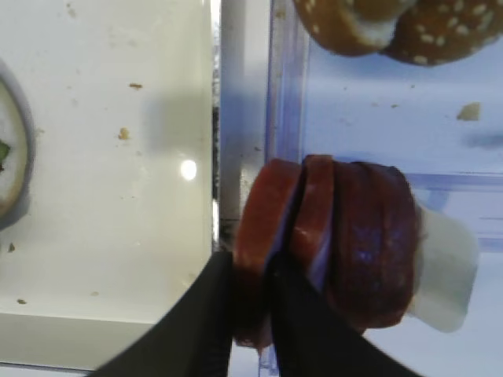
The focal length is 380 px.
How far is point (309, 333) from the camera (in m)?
0.07
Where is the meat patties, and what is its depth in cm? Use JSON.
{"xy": [360, 244], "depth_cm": 11.6}
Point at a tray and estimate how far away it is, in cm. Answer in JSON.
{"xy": [95, 197], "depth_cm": 17.7}
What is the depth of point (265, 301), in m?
0.11
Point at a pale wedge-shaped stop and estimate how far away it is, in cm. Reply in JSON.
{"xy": [444, 268], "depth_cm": 12.8}
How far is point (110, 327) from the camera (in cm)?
19.5
